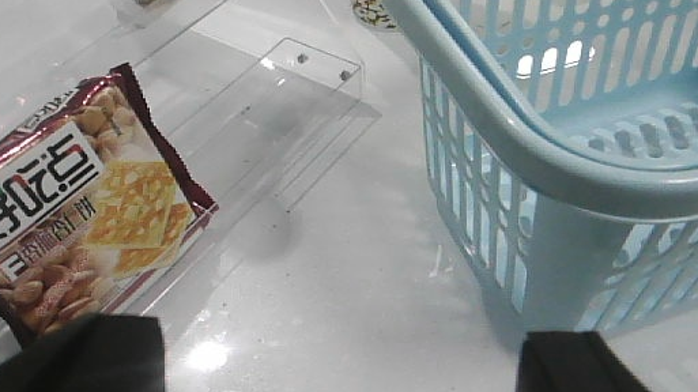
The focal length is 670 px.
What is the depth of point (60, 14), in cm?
65.6
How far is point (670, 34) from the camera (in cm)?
48.8
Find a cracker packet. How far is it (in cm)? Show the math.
Location: (82, 204)
Edge pixels: (10, 134), (128, 299)
Apparent size = √((128 − 10)² + (299 − 134)²) = 203 px
Physical size ≈ 11.8 cm
Distance from the camera = focal length × physical size / apparent size = 670 × 11.8 / 203 = 38.9 cm
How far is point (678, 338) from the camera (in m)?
0.401
